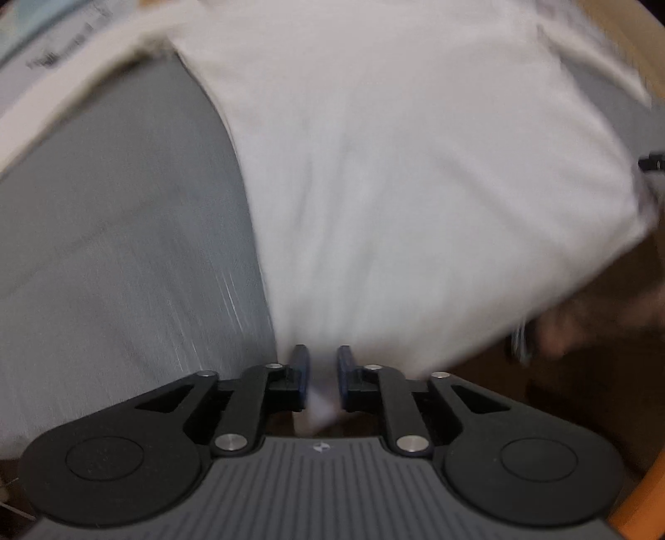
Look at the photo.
Q: What is the depth value of the grey cushion at (116, 249)?
A: 17.5 centimeters B: 8.5 centimeters
A: A: 17.5 centimeters
Q: Range to the point at (411, 242)?
A: 18.3 centimeters B: 28.2 centimeters
A: A: 18.3 centimeters
Q: Is the point at (373, 163) in excess of 9 centimeters from the lens?
A: No B: Yes
A: B: Yes
Q: Please tell me the depth of the point at (109, 87) as seen from the camera.
A: 20.6 centimeters B: 13.0 centimeters C: 8.2 centimeters
A: A: 20.6 centimeters
Q: What depth would a depth sensor at the camera report for the point at (118, 136)?
A: 19.4 centimeters B: 9.0 centimeters C: 13.2 centimeters
A: A: 19.4 centimeters
